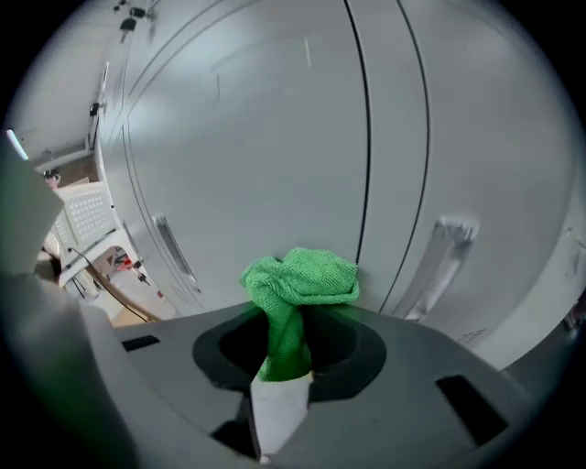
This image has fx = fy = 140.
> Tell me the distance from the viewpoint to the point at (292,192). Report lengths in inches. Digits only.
3.1
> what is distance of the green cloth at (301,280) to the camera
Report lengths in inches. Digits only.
3.5
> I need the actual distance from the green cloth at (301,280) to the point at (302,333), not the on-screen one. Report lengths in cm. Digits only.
4.7
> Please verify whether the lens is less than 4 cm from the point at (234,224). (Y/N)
N.
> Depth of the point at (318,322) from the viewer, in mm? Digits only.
80
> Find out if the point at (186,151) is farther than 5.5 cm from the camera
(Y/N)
Y.
